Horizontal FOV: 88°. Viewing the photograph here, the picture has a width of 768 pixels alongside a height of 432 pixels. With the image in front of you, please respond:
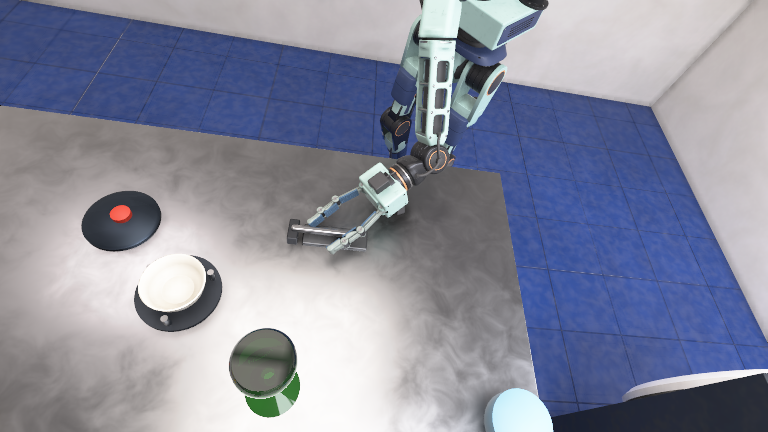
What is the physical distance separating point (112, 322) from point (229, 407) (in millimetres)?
262

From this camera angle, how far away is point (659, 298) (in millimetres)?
1975

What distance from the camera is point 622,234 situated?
2159mm

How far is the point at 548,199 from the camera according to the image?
7.220ft

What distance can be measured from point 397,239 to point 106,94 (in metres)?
1.986

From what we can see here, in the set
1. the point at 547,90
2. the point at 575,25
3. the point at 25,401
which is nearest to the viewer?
the point at 25,401

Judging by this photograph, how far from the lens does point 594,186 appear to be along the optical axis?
232.0 centimetres

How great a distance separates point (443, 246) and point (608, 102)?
2.533 m

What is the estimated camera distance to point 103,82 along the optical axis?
2.089m

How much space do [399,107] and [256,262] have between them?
953mm

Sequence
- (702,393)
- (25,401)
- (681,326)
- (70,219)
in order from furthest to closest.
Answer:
1. (681,326)
2. (702,393)
3. (70,219)
4. (25,401)

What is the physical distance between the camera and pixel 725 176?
2.252 meters

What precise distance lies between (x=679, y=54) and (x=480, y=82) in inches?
82.32

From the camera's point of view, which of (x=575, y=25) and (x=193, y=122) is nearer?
(x=193, y=122)

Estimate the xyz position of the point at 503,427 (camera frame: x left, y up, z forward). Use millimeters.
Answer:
(-201, -355, 665)

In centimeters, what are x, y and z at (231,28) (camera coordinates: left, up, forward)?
(93.3, 114.7, 242.4)

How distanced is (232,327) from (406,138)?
118.5 centimetres

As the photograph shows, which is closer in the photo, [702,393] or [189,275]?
[189,275]

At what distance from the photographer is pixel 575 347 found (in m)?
1.755

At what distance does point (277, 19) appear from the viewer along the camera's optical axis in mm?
2369

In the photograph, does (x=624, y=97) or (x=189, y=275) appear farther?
(x=624, y=97)

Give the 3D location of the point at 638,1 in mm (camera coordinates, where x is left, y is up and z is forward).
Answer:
(-1432, 1207, 2230)

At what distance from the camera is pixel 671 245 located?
2178mm
